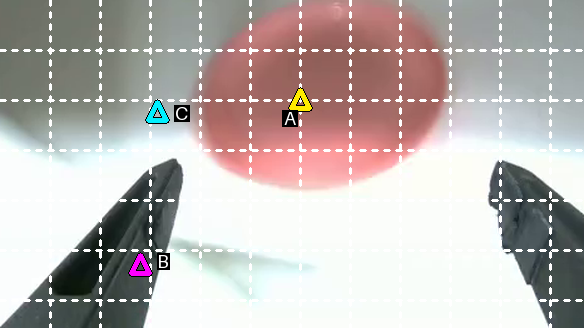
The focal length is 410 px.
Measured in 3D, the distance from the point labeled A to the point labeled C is 0.11 m.
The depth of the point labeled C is 0.31 m.
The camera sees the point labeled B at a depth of 0.10 m.
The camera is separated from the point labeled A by 0.28 m.
